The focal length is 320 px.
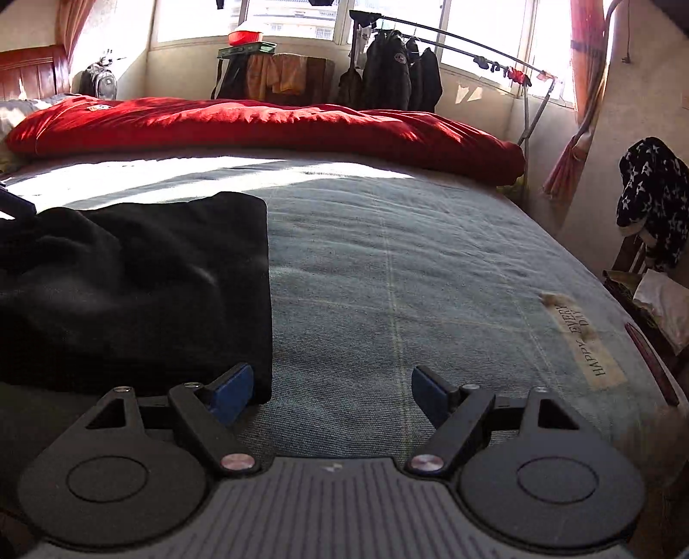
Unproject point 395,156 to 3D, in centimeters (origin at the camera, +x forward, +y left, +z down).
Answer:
(80.8, -16.2, -38.2)

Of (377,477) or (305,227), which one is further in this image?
(305,227)

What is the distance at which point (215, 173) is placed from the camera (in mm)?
558

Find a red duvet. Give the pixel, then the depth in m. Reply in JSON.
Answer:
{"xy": [259, 125], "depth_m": 0.732}

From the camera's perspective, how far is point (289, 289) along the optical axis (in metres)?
0.288

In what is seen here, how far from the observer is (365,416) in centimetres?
19.6

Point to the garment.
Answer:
[129,293]

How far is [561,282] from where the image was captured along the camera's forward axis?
41.4 cm

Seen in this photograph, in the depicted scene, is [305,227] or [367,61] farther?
[367,61]

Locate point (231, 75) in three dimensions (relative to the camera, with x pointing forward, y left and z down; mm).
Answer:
(1526, 630, -1325)

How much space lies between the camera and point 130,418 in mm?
65

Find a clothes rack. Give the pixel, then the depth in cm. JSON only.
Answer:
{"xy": [401, 73], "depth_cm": 132.2}

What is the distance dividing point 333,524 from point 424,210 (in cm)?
54.5

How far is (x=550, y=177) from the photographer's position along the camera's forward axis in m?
1.636

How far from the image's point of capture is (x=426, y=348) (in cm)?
25.5

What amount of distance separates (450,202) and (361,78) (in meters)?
1.622

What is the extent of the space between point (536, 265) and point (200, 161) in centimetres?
68.9

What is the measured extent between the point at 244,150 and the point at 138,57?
218.5 centimetres

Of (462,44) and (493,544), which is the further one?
(462,44)

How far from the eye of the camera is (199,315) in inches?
8.81
